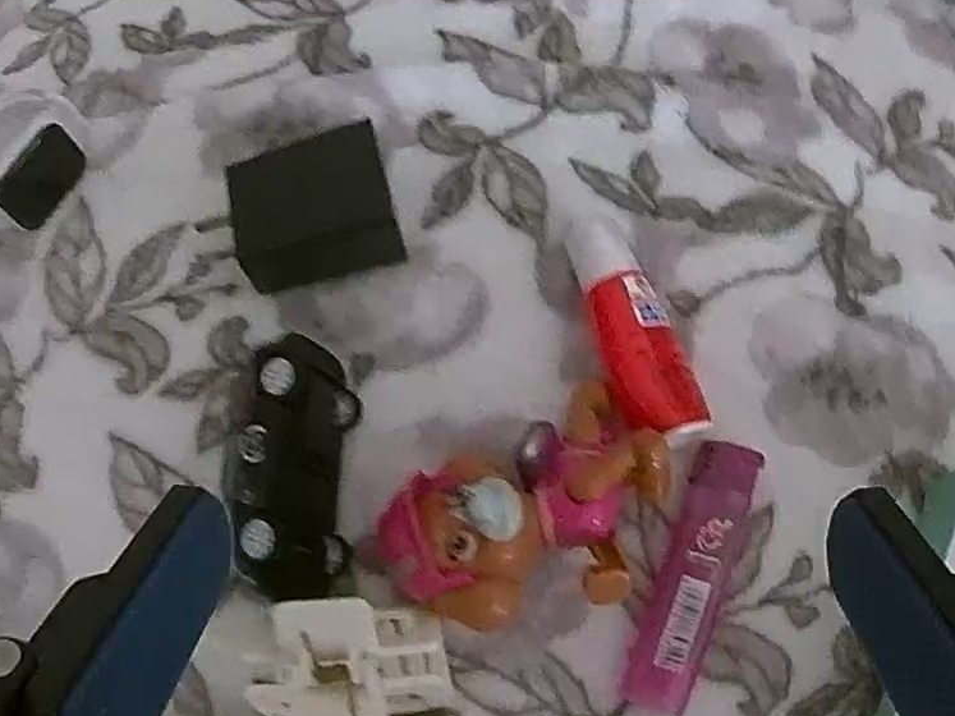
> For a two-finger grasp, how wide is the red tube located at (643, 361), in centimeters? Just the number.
2.3
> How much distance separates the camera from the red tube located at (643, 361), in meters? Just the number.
0.220
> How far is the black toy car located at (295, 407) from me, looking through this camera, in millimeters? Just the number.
201
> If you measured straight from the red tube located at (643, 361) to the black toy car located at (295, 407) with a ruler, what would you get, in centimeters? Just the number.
9.7
